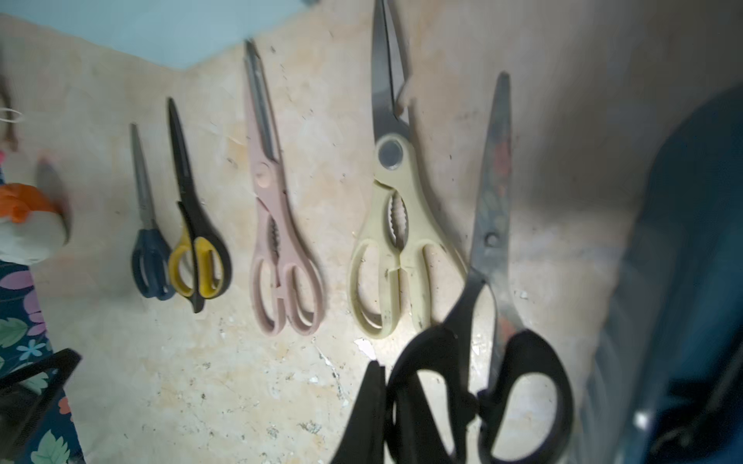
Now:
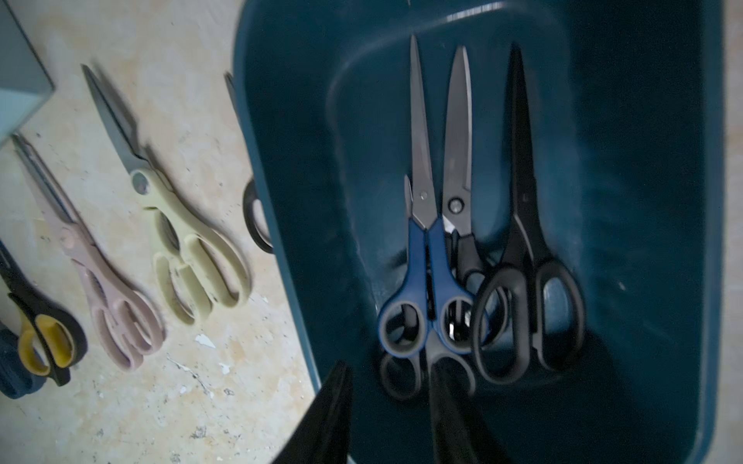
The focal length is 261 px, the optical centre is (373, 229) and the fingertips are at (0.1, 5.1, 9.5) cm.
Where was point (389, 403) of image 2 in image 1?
out of view
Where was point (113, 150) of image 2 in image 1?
[365, 100]
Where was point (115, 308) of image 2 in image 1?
[284, 270]
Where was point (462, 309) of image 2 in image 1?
out of view
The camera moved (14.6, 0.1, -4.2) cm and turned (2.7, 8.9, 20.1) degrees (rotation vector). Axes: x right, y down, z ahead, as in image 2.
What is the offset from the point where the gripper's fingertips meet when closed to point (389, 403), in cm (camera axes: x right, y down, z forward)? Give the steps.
Match in image 1: out of view, so can't triangulate
Estimated depth ≈ 17.0 cm
Right of the camera ≈ 1.0 cm
Down from the camera ≈ 10.6 cm
Offset = (right, down, depth) - fingertips = (1.0, 10.6, 17.0) - (0.1, 5.1, 9.5) = (0.9, 5.5, 7.5) cm
Between the fingers? no
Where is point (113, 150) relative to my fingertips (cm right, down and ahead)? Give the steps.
Match in image 1: (365, 100)
Lens distortion: small
Without the rotation = (365, 100) rotated by (-2.7, -8.9, -20.1) degrees = (283, 129)
Disparity in x = 283 - 113 = 170 px
Pixels from centre = 283 - 373 = -90 px
Depth = (focal length × move right - pixels from centre × move ahead) / disparity = (261 × 14.6 - (-90) × (-4.2)) / 170 = (3810.6 - 378) / 170 = 3432.6 / 170 = 20.2 cm
Right of the camera ≈ -20.3 cm
Down from the camera ≈ -5.7 cm
Offset = (right, down, depth) - fingertips = (-20.3, -5.7, 20.2) - (0.1, 5.1, 9.5) = (-20.4, -10.8, 10.7) cm
Between the fingers? no
